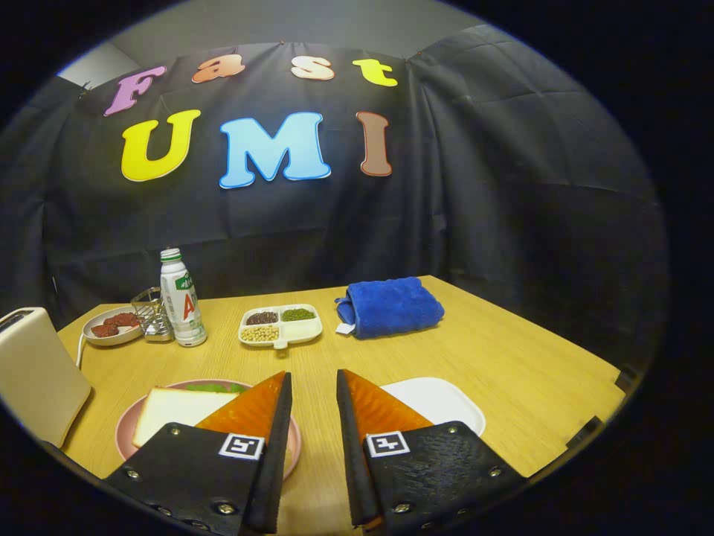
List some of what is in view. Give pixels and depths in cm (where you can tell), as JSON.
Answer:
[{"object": "bread slice", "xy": [175, 410]}, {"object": "greens", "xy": [216, 386], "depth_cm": 25.0}, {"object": "pink plate", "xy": [132, 425]}]

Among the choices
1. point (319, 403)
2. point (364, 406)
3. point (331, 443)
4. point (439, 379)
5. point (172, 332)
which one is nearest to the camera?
point (364, 406)

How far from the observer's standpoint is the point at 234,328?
454 millimetres

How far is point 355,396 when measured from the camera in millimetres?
109

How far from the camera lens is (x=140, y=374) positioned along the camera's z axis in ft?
0.808

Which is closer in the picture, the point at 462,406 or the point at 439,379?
the point at 462,406

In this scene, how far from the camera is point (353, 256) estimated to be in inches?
33.32

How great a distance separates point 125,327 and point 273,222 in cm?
55.6

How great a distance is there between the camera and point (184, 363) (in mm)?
309

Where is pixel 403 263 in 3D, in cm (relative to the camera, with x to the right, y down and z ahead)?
(17.8, -1.9, 91.6)

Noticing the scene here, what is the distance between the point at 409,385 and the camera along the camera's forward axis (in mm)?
292

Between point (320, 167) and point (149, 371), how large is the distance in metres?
0.788

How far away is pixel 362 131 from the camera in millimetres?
770

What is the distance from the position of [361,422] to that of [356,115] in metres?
0.993

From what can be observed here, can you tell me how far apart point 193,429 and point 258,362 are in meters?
0.331

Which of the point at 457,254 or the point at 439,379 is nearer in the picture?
the point at 439,379

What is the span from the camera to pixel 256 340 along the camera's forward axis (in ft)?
1.268

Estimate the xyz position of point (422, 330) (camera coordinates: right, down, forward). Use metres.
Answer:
(0.135, 0.141, 0.461)
